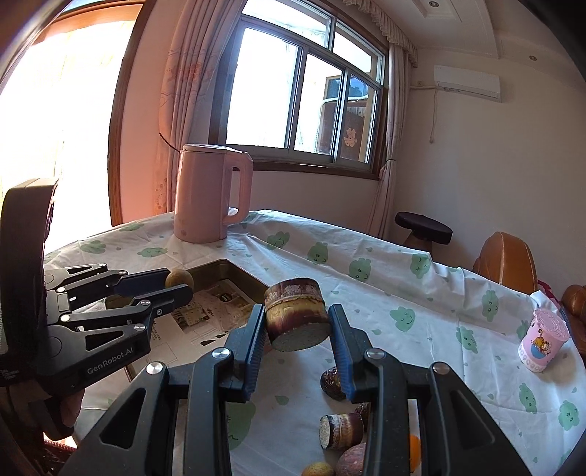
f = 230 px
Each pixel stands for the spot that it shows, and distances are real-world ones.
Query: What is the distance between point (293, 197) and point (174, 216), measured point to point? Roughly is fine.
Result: 1171 millimetres
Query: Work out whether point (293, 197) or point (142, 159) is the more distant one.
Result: Point (293, 197)
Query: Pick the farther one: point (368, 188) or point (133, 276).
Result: Point (368, 188)
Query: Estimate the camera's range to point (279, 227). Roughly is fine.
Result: 507 millimetres
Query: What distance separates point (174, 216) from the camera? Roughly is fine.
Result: 475 millimetres
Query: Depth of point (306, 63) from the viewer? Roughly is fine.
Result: 1210 millimetres
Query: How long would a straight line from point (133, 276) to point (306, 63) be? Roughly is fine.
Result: 1770 millimetres
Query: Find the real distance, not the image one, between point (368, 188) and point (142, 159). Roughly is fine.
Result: 2011 millimetres
